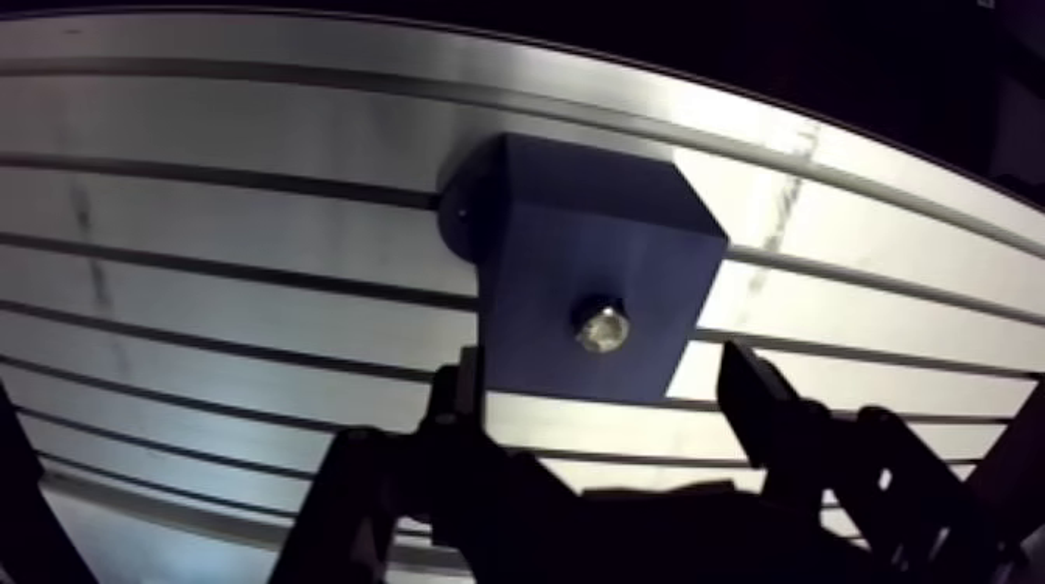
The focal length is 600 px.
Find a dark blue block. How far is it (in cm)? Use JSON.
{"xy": [579, 221], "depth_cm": 18.5}
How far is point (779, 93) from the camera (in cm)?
23.7
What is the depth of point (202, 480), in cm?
36.4
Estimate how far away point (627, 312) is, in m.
0.20
